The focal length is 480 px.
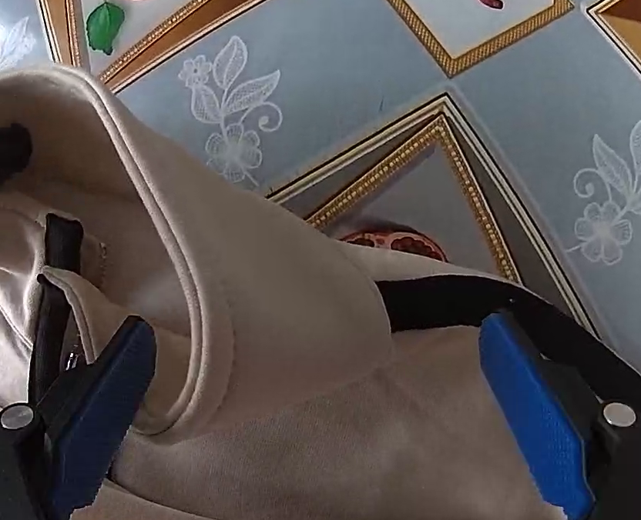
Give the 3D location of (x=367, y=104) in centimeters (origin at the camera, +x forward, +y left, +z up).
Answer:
(16.2, -1.7, 5.5)

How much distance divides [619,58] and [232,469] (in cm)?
20.8

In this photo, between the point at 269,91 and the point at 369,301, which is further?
the point at 269,91

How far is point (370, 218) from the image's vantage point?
6.20 inches

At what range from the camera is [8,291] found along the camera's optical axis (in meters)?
0.162

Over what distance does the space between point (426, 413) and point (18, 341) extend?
0.156 m

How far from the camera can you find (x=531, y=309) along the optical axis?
0.135 meters

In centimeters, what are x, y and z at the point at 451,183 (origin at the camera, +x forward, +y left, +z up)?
(15.5, -4.4, 2.5)

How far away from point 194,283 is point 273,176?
7.7cm

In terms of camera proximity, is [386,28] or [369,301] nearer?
[369,301]

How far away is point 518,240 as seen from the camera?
14.9cm

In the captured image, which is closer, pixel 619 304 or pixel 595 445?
pixel 595 445

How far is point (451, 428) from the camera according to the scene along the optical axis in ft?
0.452

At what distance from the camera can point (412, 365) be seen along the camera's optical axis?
143mm

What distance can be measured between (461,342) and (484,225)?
0.040 meters

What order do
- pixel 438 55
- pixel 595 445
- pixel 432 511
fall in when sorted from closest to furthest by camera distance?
pixel 595 445 < pixel 432 511 < pixel 438 55

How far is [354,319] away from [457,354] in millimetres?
36

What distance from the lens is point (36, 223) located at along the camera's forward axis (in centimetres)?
14.9

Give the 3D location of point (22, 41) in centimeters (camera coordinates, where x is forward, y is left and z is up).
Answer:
(19.0, 15.5, 10.8)

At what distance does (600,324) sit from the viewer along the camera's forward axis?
13.9 centimetres

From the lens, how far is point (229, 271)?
101mm

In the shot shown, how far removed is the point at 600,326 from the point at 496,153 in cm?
7.0

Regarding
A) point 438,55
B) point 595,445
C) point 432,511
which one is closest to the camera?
point 595,445
